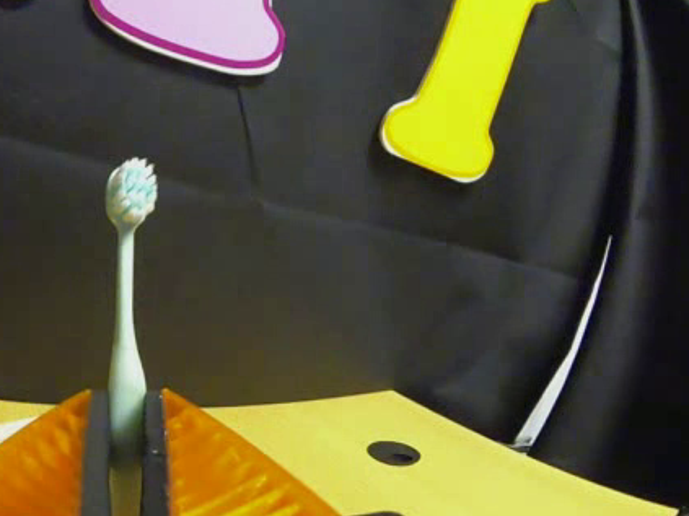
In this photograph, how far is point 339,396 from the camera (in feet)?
1.848

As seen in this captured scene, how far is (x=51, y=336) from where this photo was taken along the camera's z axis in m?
0.333

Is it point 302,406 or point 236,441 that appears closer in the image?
point 236,441

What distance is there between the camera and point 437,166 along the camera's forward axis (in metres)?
0.519

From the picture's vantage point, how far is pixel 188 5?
0.973 feet

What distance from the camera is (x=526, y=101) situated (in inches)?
23.47

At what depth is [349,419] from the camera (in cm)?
50.9

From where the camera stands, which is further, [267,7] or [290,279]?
[290,279]

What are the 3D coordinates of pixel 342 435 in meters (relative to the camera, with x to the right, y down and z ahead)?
(0.012, 0.186, 0.468)

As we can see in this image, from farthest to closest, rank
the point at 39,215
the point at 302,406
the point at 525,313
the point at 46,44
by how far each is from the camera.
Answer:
the point at 525,313, the point at 302,406, the point at 39,215, the point at 46,44

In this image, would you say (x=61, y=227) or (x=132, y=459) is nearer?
(x=132, y=459)

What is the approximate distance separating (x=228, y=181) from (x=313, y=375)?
0.254 m

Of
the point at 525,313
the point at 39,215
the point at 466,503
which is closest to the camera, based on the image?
the point at 39,215

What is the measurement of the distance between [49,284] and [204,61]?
20.8 centimetres

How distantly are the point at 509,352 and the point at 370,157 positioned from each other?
1.563ft

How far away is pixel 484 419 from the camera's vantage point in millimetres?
822

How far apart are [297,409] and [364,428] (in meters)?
0.071

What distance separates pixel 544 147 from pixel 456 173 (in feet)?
0.645

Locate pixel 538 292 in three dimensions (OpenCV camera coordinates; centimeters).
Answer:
(30.2, 6.8, 76.2)

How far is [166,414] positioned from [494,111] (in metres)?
0.529

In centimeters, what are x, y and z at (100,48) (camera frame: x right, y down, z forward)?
(-14.5, -14.9, 27.2)

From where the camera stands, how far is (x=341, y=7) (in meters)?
0.383

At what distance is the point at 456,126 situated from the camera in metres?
0.519
